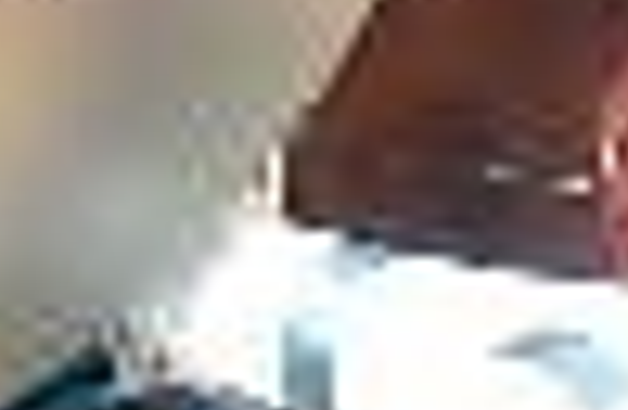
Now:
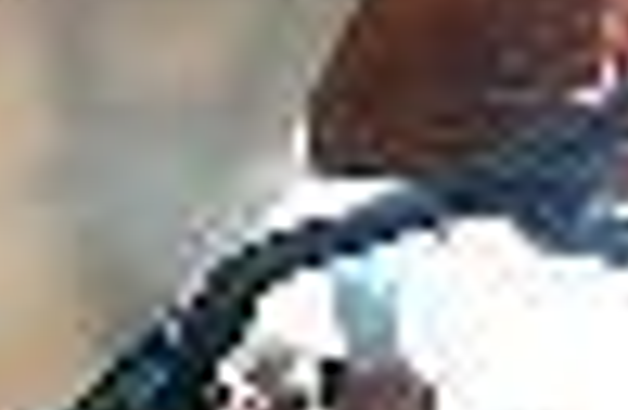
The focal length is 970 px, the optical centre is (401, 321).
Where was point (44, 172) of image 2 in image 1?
[18, 177]
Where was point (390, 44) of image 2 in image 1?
[378, 108]
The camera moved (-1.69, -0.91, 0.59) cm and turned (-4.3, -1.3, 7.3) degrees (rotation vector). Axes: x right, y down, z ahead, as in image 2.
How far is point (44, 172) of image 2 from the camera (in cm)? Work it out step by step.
Same point in image 1: (18, 177)
Lens distortion: too large to triangulate
Depth by eye: about 37.9 cm
